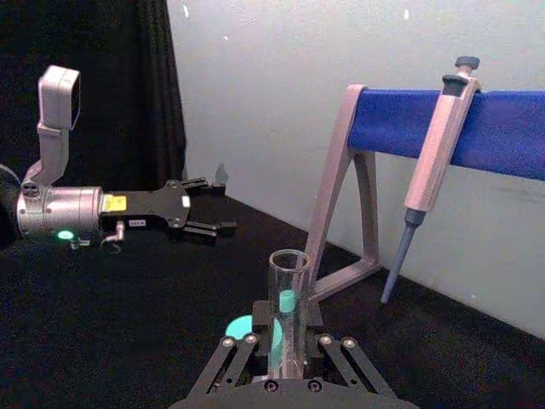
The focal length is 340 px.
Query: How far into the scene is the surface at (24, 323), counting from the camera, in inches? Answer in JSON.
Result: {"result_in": 15.6}
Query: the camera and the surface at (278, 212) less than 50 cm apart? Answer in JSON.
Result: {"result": false}
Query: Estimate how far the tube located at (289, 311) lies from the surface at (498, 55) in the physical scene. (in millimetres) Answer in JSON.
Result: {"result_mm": 391}
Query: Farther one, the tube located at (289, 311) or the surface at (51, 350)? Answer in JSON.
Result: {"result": "surface at (51, 350)"}
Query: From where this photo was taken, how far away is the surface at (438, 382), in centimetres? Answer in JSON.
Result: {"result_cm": 32.3}
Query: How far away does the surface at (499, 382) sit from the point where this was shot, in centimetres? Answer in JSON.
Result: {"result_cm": 32.4}
